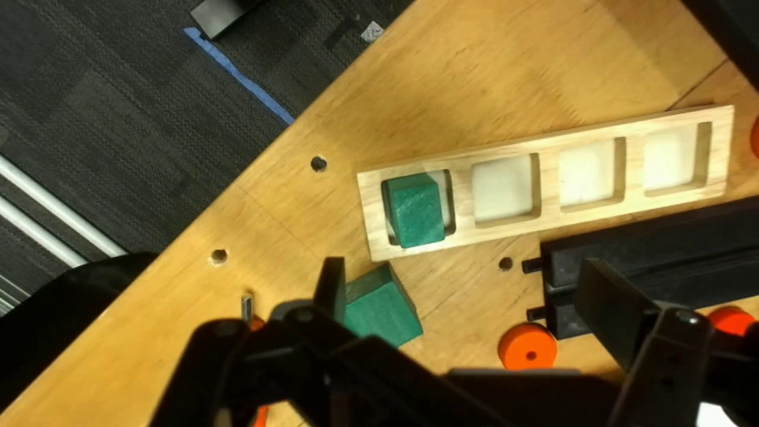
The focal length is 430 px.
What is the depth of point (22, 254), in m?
1.126
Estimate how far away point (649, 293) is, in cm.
27.2
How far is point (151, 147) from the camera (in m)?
1.078
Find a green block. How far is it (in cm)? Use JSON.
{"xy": [410, 191], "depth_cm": 22.2}
